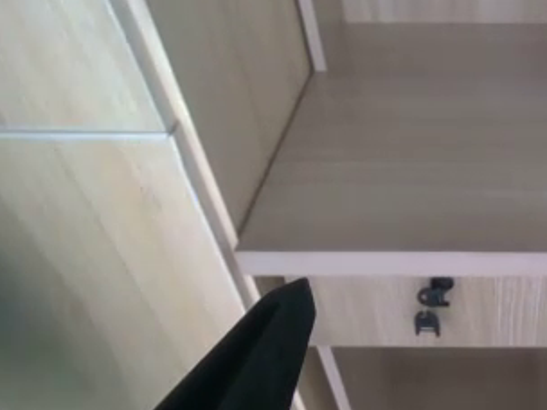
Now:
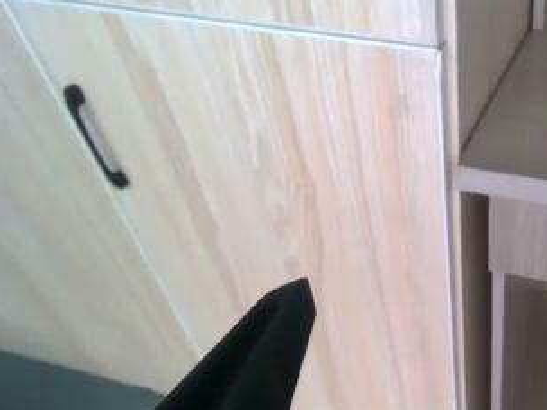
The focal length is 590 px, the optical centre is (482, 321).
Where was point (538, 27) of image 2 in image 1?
[321, 69]
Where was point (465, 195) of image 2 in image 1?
[258, 278]
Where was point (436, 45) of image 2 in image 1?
[165, 130]
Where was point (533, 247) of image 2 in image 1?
[348, 317]
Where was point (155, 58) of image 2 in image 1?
out of view
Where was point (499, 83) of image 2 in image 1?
[280, 142]
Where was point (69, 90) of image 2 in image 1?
out of view
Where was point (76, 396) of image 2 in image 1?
out of view
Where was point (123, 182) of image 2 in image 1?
out of view
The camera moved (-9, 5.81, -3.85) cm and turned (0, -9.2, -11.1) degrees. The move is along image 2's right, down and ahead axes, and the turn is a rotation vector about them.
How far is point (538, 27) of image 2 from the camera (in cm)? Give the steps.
Match in image 1: (321, 69)
Lens distortion: small
Corrected for the turn = (321, 69) rotated by (0, 9.2, 11.1) degrees = (468, 58)
Parallax in x = 468 − 538 = -70 px
Pixels from centre = 468 − 482 = -14 px
Depth = (focal length × move right − pixels from centre × move ahead) ÷ parallax = (590 × (-9) − (-14) × (-3.85)) ÷ (-70) = (-5310 − 53.9) ÷ (-70) = -5363.9 ÷ (-70) = 76.6 cm
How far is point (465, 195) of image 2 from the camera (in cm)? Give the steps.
Match in image 1: (258, 278)
Lens distortion: small
Corrected for the turn = (258, 278) rotated by (0, 9.2, 11.1) degrees = (372, 248)
Parallax in x = 372 − 465 = -93 px
Pixels from centre = 372 − 482 = -110 px
Depth = (focal length × move right − pixels from centre × move ahead) ÷ parallax = (590 × (-9) − (-110) × (-3.85)) ÷ (-93) = (-5310 − 423.5) ÷ (-93) = -5733.5 ÷ (-93) = 61.7 cm
